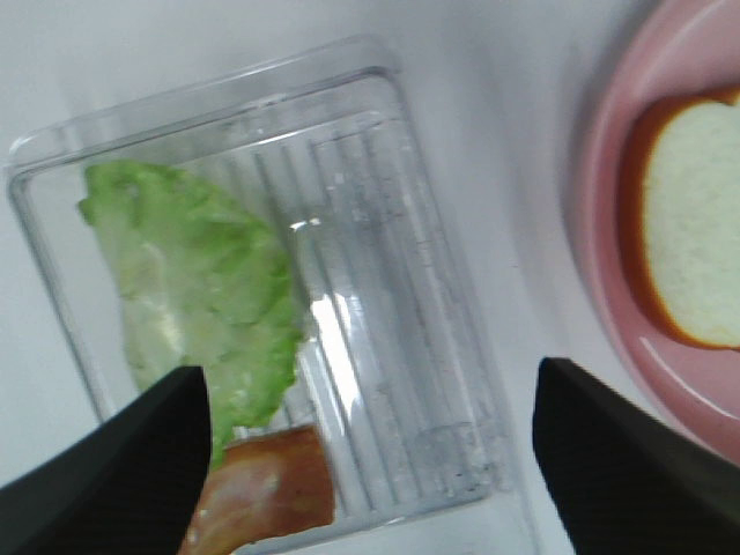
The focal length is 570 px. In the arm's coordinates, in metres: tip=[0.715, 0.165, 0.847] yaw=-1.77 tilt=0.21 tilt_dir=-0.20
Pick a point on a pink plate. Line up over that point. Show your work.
Pink plate: at (685, 51)
Going straight down, the gripper lands at: (362, 284)
Offset right in the picture ≈ 0.118 m
Offset up in the picture ≈ 0.092 m
Picture right, in the arm's axes = (cos(yaw), sin(yaw)) = (cos(-1.77), sin(-1.77)) = (-0.198, -0.980)
Picture up, in the arm's axes = (-sin(yaw), cos(yaw)) = (0.980, -0.198)
Move = offset right * picture right + offset up * picture up = 0.118 * (-0.198, -0.980) + 0.092 * (0.980, -0.198) = (0.067, -0.134) m
New position = tip + move = (0.715, 0.165) + (0.067, -0.134) = (0.782, 0.031) m
Distance to move = sqrt(0.067^2 + (-0.134)^2) = 0.150 m
Lined up before moving (within 0.02 m)? 0.150 >= 0.02, so no
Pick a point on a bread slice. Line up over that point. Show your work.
Bread slice: at (679, 168)
Going straight down, the gripper lands at: (362, 284)
Offset right in the picture ≈ 0.112 m
Offset up in the picture ≈ 0.049 m
Picture right, in the arm's axes = (cos(yaw), sin(yaw)) = (cos(-1.77), sin(-1.77)) = (-0.198, -0.980)
Picture up, in the arm's axes = (-sin(yaw), cos(yaw)) = (0.980, -0.198)
Move = offset right * picture right + offset up * picture up = 0.112 * (-0.198, -0.980) + 0.049 * (0.980, -0.198) = (0.026, -0.119) m
New position = tip + move = (0.715, 0.165) + (0.026, -0.119) = (0.741, 0.046) m
Distance to move = sqrt(0.026^2 + (-0.119)^2) = 0.122 m
Lined up before moving (within 0.02 m)? 0.122 >= 0.02, so no
